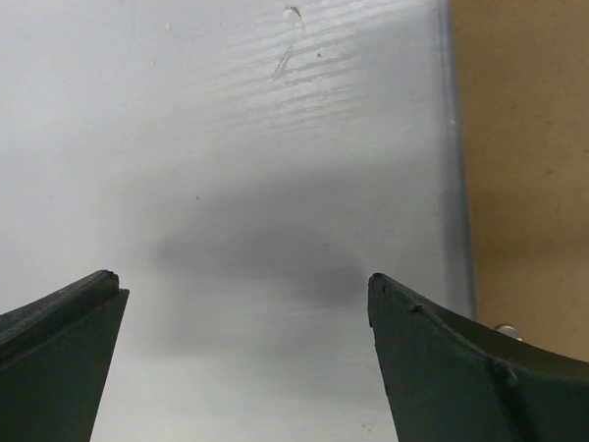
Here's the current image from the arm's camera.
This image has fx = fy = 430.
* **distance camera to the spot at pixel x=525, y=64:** 12.6 cm.
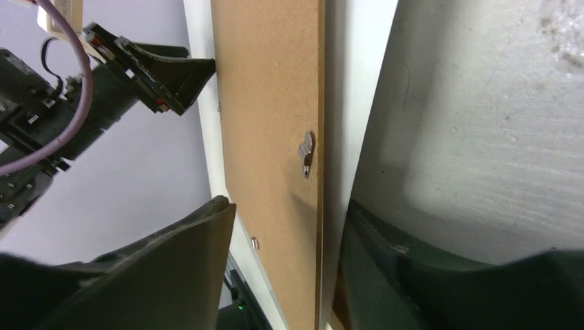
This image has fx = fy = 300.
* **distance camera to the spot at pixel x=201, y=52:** 48.5 cm.
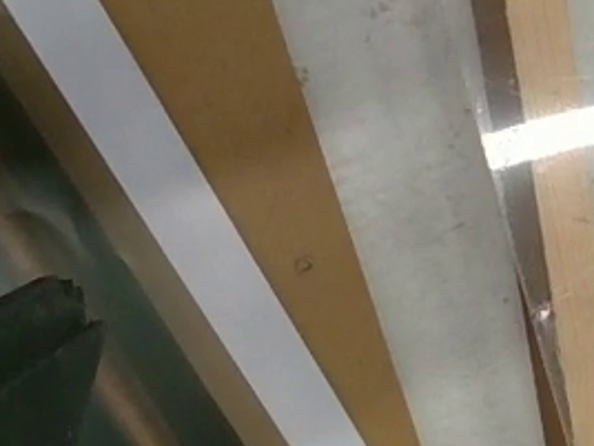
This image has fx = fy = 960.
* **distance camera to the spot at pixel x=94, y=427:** 23.6 cm.
